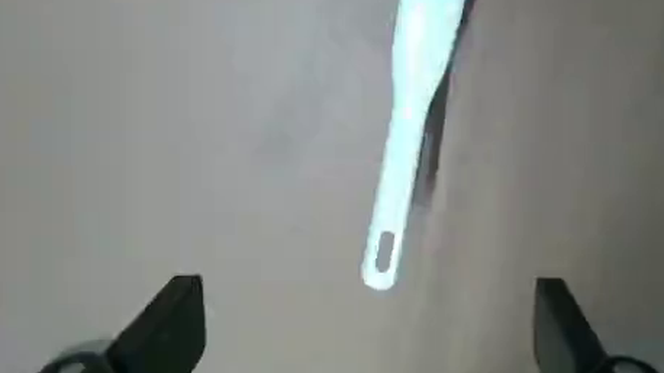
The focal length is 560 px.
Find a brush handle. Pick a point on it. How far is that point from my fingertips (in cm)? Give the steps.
Where the fingertips would meet: pixel (372, 286), depth ≈ 15.6 cm
Brush handle: pixel (408, 121), depth ≈ 36.8 cm
Forward = object depth − fingertip depth = 36.8 − 15.6 = 21.2 cm
Right of the fingertips ≈ 1.2 cm
Down from the fingertips ≈ -3.9 cm
Straight-line distance = √(forward² + right² + down²) = √(21.2² + 1.2² + (-3.9)²) = 21.6 cm
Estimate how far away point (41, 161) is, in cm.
45.5
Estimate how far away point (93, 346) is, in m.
0.523
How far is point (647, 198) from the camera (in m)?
0.421
